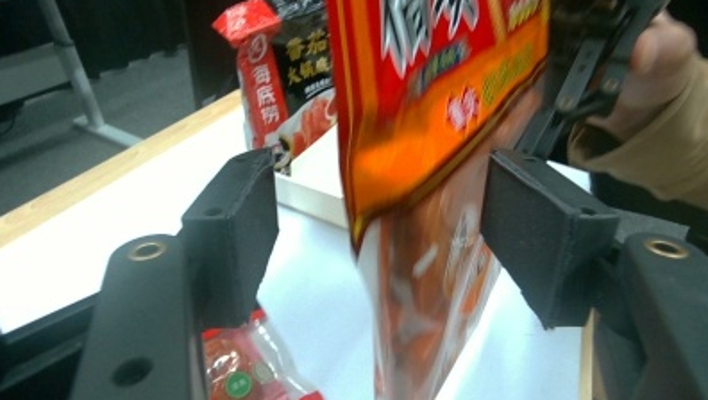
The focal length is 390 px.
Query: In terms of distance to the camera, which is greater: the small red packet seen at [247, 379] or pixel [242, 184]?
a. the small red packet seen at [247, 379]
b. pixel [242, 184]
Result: a. the small red packet seen at [247, 379]
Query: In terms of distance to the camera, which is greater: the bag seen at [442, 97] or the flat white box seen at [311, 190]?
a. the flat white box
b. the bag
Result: a. the flat white box
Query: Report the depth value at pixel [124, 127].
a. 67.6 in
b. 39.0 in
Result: a. 67.6 in
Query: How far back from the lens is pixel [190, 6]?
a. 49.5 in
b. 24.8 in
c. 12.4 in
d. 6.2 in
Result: a. 49.5 in
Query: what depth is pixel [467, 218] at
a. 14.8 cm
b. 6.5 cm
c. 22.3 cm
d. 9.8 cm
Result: a. 14.8 cm
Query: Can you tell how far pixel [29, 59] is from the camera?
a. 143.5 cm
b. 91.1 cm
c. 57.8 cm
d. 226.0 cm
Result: a. 143.5 cm
